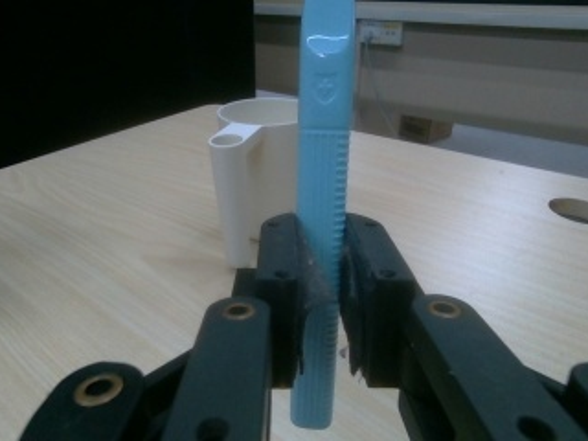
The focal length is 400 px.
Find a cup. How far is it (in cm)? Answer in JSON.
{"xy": [254, 140], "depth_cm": 25.7}
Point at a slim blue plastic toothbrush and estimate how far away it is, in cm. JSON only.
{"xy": [318, 100], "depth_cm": 7.7}
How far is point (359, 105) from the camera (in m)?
1.633
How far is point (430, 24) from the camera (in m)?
1.359
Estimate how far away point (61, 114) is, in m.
0.878
